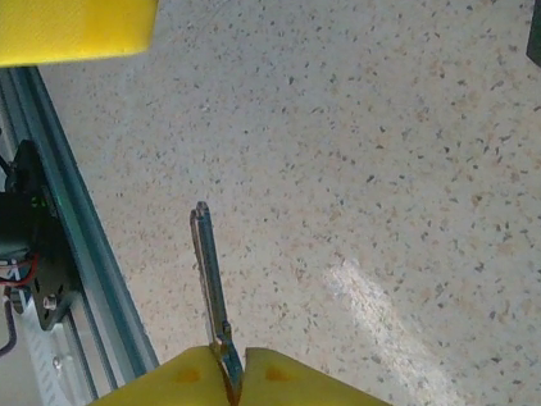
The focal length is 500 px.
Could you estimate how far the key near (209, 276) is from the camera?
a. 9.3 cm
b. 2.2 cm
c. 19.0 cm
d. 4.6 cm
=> a
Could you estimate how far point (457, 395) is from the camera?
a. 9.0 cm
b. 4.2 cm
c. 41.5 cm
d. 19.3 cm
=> d
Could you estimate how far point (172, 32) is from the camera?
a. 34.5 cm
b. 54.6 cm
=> a
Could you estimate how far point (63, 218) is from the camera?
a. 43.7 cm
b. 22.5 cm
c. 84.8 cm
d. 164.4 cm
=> a
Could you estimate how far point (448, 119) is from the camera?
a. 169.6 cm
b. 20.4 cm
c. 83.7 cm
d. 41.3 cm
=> b
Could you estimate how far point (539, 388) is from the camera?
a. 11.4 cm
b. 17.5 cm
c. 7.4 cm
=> b
